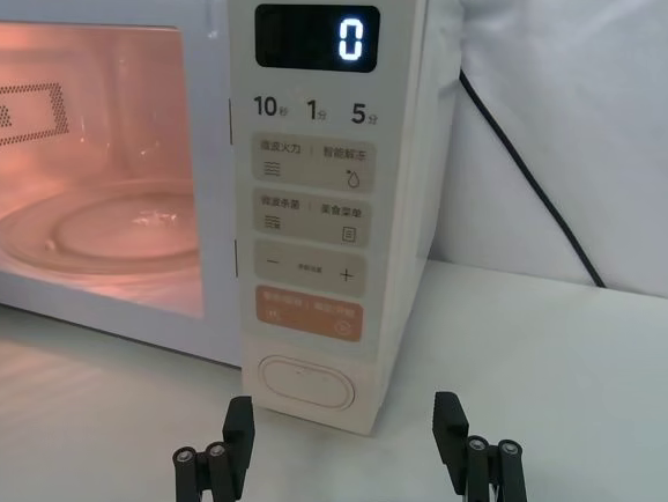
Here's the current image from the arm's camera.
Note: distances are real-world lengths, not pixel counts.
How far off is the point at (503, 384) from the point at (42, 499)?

11.6 inches

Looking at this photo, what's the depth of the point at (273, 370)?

10.3 inches

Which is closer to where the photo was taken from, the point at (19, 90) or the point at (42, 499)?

The point at (42, 499)

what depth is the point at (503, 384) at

13.0 inches

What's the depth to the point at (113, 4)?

8.1 inches

